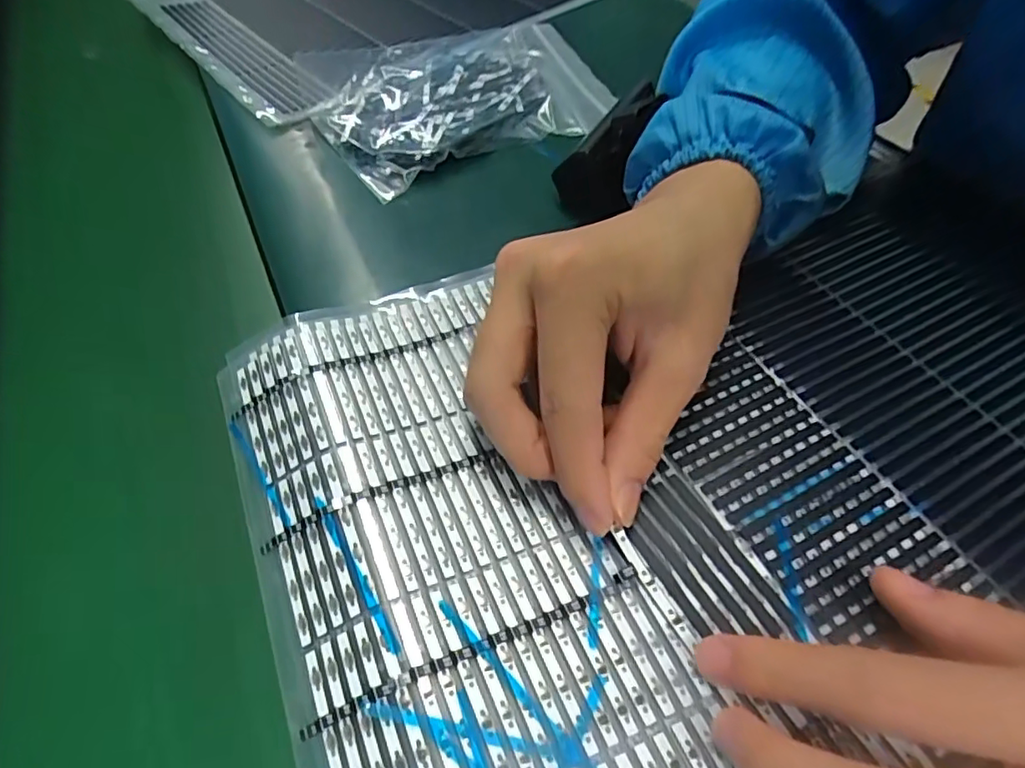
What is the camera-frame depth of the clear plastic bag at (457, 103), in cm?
37.9
